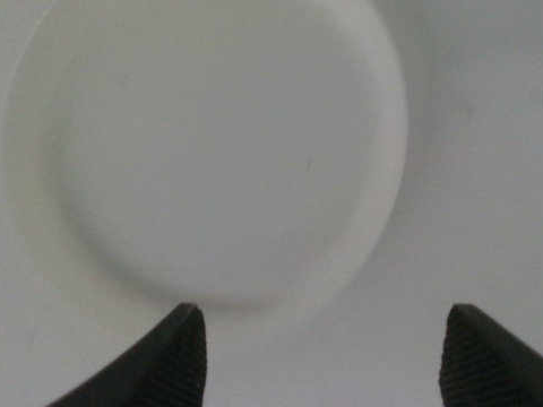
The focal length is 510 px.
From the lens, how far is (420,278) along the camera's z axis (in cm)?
22.3

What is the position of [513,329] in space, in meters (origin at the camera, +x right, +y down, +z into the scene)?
(0.102, 0.054, 0.214)

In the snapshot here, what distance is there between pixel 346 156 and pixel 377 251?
46 mm

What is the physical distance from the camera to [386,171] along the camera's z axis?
23.1 cm

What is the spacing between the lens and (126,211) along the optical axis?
248 mm

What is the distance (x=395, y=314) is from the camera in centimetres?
22.3

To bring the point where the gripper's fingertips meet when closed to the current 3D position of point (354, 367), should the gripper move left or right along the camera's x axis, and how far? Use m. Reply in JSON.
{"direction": "right", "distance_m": 0.025}

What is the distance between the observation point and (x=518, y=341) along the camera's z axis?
95 millimetres

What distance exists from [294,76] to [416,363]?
0.142 m

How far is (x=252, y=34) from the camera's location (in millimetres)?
248

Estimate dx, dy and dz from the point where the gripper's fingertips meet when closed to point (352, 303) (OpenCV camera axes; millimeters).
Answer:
(25, 12, 108)

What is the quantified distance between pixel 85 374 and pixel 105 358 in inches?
0.48

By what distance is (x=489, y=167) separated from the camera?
224 millimetres

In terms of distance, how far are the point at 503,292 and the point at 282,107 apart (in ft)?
0.422

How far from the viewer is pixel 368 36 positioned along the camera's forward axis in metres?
0.240

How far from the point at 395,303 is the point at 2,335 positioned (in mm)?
187

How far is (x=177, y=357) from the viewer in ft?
0.317

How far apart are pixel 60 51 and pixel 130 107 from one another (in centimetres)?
4.9

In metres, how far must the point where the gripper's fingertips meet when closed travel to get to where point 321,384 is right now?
0.117

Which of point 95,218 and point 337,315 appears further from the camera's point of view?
point 95,218

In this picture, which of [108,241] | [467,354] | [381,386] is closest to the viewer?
[467,354]

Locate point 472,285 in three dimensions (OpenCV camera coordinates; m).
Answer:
(0.087, 0.036, 0.220)

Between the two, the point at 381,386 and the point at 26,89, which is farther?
the point at 26,89

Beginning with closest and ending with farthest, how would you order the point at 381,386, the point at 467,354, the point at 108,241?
the point at 467,354 < the point at 381,386 < the point at 108,241

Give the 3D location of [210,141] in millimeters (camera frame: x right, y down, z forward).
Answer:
(-29, -29, 245)

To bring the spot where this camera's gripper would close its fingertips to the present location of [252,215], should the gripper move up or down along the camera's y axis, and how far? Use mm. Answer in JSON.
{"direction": "up", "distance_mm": 27}
